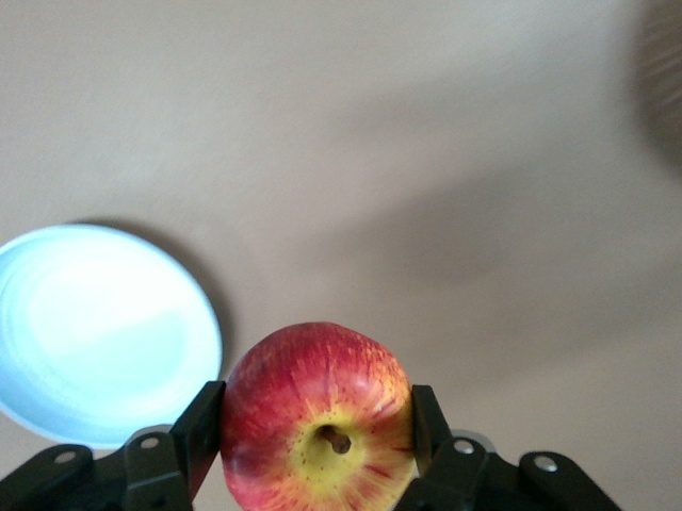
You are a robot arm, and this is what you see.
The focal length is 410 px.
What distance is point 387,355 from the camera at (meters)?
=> The camera is 0.149 meters from point 387,355.
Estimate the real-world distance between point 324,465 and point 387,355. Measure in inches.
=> Just about 1.7 inches.
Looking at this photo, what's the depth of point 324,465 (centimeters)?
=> About 13.3 centimeters from the camera.
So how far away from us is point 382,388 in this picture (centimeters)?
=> Somewhere near 13.6 centimeters.
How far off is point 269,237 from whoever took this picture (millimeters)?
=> It's 340 millimeters away.
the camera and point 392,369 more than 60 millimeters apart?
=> Yes
